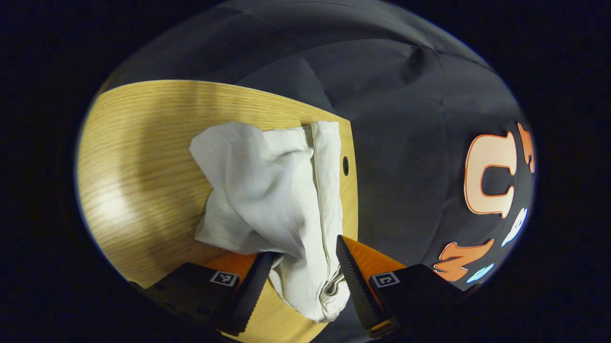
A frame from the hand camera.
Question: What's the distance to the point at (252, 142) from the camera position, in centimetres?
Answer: 10.9 cm.

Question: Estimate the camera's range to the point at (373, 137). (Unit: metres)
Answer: Roughly 0.464 m from the viewpoint.

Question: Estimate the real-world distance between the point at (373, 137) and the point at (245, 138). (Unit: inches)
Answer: About 18.4 in apart.

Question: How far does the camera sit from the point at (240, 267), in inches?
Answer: I'd estimate 3.1 in.

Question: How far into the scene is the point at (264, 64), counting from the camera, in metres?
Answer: About 0.341 m.

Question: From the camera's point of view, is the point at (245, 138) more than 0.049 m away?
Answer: yes

